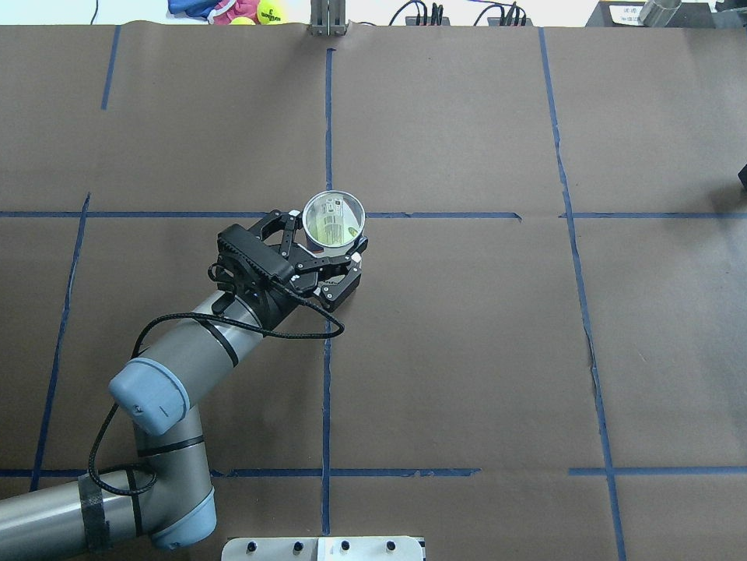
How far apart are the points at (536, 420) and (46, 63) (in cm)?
104.0
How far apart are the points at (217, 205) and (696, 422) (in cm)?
80.0
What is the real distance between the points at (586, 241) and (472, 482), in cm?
42.8
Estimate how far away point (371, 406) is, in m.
0.789
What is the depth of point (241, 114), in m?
0.968
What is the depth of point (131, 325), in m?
0.827
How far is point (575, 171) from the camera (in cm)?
93.1
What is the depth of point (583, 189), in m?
0.922
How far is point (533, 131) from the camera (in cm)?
96.1
